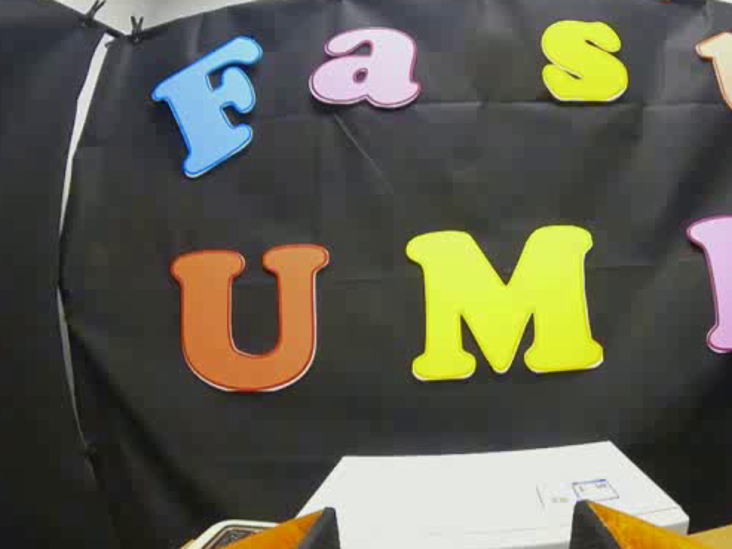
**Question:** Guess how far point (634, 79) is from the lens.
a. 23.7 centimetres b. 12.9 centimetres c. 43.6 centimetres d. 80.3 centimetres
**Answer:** d. 80.3 centimetres

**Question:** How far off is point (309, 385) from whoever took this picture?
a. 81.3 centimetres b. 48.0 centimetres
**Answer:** a. 81.3 centimetres

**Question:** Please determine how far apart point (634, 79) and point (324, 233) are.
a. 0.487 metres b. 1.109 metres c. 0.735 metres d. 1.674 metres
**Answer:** c. 0.735 metres

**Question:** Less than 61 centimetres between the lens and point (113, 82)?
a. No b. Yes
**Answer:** a. No

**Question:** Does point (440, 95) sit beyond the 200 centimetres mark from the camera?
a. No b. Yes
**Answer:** a. No

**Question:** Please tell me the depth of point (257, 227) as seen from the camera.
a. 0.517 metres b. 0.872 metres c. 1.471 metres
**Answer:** b. 0.872 metres

